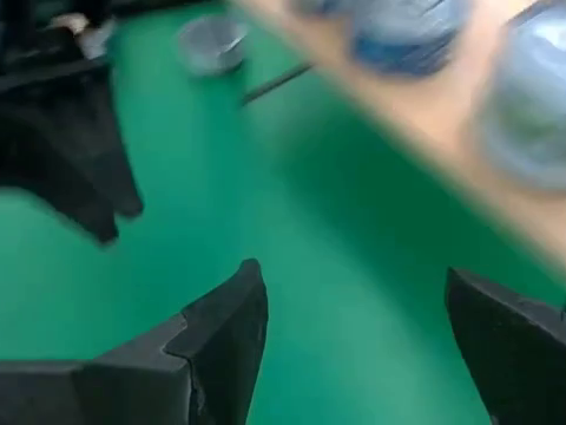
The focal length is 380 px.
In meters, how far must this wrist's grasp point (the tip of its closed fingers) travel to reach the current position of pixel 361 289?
0.239

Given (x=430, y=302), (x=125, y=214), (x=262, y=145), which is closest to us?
(x=125, y=214)

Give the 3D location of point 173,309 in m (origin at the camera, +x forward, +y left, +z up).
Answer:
(0.346, 0.095, -0.086)

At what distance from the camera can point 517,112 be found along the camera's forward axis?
18.4cm

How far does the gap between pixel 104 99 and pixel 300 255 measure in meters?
0.207

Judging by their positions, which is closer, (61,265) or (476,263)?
(476,263)

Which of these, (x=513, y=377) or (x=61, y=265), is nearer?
(x=513, y=377)

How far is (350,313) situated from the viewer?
0.326 meters

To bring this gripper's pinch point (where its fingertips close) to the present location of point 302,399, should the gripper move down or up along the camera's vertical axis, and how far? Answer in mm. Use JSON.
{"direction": "down", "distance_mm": 126}

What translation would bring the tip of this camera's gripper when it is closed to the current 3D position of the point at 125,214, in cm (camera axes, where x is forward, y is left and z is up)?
(11.6, 11.0, 1.8)

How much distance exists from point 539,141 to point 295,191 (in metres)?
0.249

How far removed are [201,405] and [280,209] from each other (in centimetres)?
32.5

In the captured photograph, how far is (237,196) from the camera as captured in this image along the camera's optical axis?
40.3 centimetres

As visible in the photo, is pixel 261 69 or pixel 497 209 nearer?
pixel 497 209

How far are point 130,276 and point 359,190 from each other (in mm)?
236

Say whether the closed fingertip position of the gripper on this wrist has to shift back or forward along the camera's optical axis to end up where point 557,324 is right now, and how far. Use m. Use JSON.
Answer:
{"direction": "back", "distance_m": 0.045}

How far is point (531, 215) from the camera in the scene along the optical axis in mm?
194

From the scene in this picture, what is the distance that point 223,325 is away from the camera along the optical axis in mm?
74

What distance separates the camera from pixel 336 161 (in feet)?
1.362

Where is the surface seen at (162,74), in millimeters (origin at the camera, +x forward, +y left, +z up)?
(515, 156, 179)

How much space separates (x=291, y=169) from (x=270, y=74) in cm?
15.6

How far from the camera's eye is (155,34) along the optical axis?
1.850 feet

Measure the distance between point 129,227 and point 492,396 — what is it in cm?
37.5

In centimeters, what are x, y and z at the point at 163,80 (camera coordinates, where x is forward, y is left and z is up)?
(50.8, 15.2, 16.9)

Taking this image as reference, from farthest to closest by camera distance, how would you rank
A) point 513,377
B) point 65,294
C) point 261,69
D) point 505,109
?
1. point 261,69
2. point 65,294
3. point 505,109
4. point 513,377

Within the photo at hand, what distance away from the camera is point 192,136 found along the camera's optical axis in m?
0.453

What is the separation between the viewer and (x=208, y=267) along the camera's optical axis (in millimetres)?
363
